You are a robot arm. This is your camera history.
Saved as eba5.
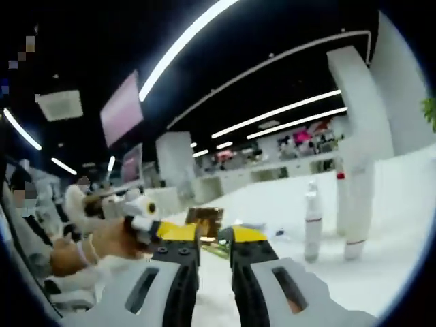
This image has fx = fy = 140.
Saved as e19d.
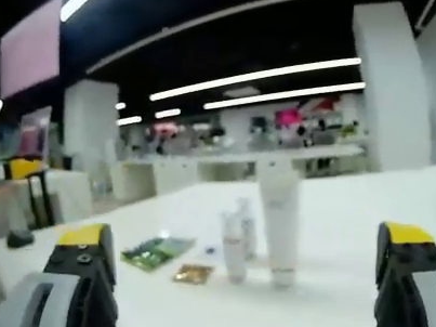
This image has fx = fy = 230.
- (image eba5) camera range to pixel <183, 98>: 3295 mm
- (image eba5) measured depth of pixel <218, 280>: 187 mm
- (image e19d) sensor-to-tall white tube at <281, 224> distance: 314 mm
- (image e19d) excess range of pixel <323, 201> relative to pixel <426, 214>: 332 mm
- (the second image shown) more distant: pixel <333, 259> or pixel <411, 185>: pixel <411, 185>
